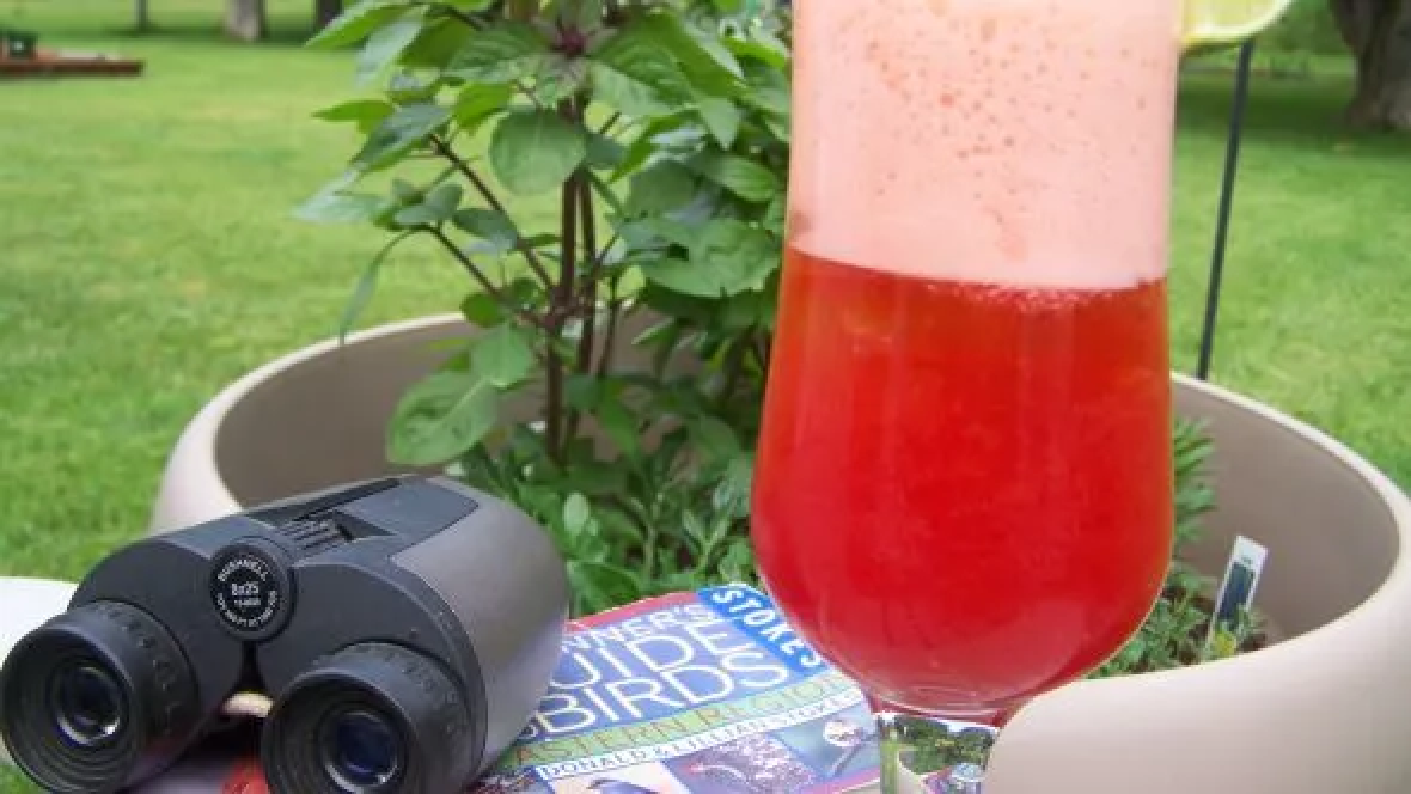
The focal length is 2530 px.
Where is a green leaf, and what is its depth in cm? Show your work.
Position in the image: (721, 261)
Edge pixels: (651, 281), (776, 247)
Apparent size = sqrt((776 - 651)^2 + (281 - 247)^2) = 130 px
Actual size ≈ 5.5 cm
Distance = focal length * actual size / apparent size = 2530 * 5.5 / 130 = 107.0 cm
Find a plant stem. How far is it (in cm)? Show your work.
Position in the image: (560, 302)
Edge pixels: (556, 460), (570, 101)
Apparent size = sqrt((570 - 556)^2 + (460 - 101)^2) = 359 px
Actual size ≈ 16.0 cm
Distance = focal length * actual size / apparent size = 2530 * 16.0 / 359 = 112.8 cm
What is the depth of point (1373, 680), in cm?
93.0
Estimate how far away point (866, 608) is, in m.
0.745
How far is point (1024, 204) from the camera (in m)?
0.734
